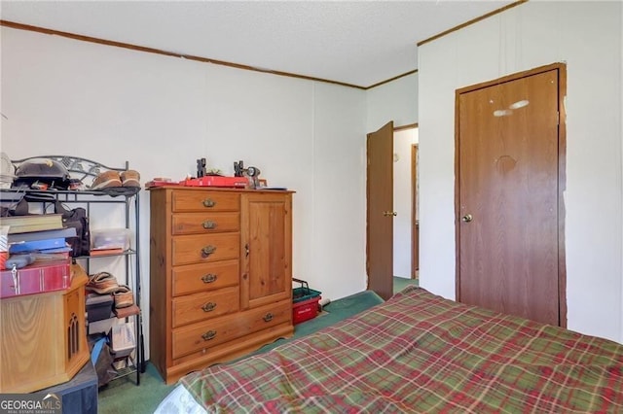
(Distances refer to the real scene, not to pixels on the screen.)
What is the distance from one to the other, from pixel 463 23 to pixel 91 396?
3114mm

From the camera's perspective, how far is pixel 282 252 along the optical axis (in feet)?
8.77

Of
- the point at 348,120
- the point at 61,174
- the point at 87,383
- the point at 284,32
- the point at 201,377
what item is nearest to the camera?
the point at 201,377

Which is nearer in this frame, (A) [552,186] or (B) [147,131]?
(A) [552,186]

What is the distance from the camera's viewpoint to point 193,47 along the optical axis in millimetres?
2467

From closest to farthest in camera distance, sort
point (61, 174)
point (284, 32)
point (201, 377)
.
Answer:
point (201, 377)
point (61, 174)
point (284, 32)

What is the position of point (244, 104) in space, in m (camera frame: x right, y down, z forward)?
(-0.61, -0.94, 2.91)

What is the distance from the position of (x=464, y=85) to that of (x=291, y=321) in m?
2.34

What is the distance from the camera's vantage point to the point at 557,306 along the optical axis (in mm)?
1979

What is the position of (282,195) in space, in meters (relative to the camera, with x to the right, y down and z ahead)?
(-0.24, -0.09, 2.68)

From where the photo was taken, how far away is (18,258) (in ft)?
4.05

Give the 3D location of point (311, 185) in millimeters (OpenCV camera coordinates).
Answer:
(-5, -234, 3385)

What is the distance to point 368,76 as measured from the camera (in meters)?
3.33

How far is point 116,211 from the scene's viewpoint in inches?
90.4

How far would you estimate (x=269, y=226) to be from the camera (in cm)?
257

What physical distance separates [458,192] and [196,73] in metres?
2.32

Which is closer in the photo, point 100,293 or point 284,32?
point 100,293

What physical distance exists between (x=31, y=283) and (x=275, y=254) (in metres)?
1.61

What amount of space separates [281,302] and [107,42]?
236 cm

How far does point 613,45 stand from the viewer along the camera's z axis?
5.79 ft

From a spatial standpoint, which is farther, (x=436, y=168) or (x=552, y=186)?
(x=436, y=168)

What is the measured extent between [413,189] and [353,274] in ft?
5.88

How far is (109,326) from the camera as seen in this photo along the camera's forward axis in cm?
225
